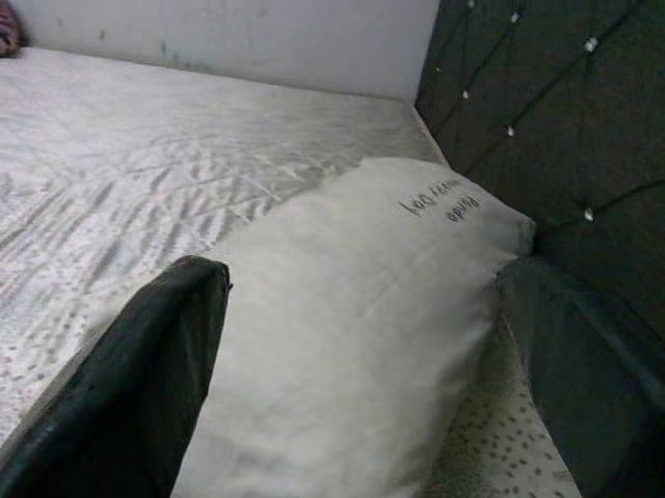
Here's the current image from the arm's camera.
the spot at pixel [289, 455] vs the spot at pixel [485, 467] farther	the spot at pixel [485, 467]
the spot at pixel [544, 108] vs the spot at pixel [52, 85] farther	the spot at pixel [52, 85]
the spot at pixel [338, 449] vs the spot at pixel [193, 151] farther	the spot at pixel [193, 151]
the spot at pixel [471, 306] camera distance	45.6 cm
